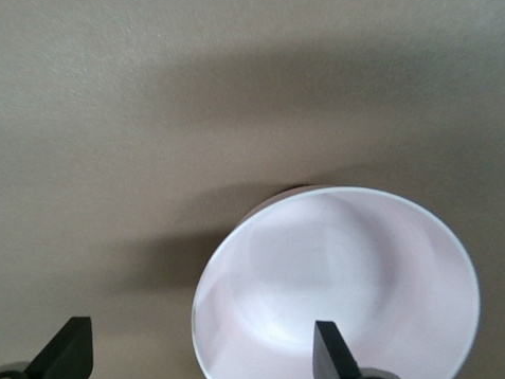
From the gripper's perspective, how far above or below its aim is the white bowl @ [358, 258]? -> Up by 2.6 cm.
Determine if the end effector, advanced 2 cm along its pointing direction, would still be short of the white bowl @ [358, 258]. Yes or no? -> Yes.
Where is the white bowl @ [358, 258] left-right relative to the gripper fingers, and how far? -> Right by 7.4 cm.
